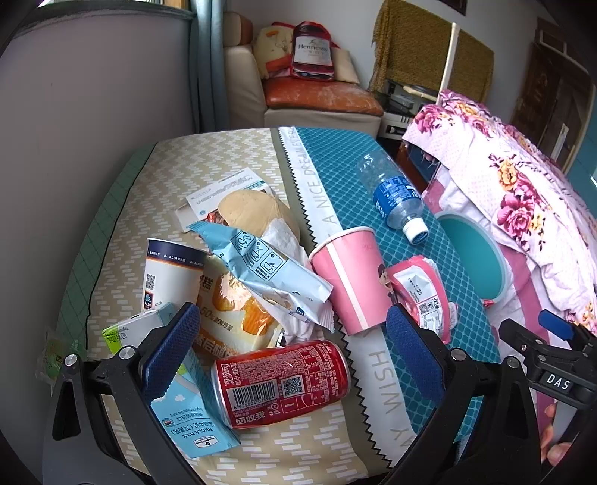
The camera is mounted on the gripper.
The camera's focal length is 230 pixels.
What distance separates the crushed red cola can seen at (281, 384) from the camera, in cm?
Maybe 13.1 cm.

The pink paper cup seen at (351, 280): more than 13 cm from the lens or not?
Yes.

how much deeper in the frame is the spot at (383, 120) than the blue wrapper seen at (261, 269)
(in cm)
Close to 111.4 cm.

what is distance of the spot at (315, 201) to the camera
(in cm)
Depth: 33.1 cm.

